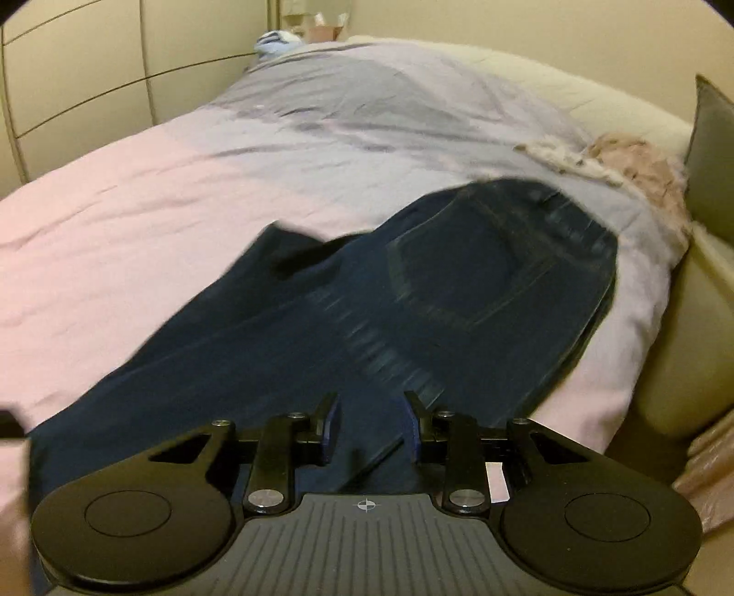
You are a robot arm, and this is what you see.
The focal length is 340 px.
What's the camera's distance to the spot at (633,161)? [meters]
0.527
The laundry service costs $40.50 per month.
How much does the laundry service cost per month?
The laundry service costs $40.50 per month.
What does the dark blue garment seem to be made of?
It seems to be made of denim.
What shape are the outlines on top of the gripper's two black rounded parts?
They are round, like circles or ovals.
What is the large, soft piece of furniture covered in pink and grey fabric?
A bed
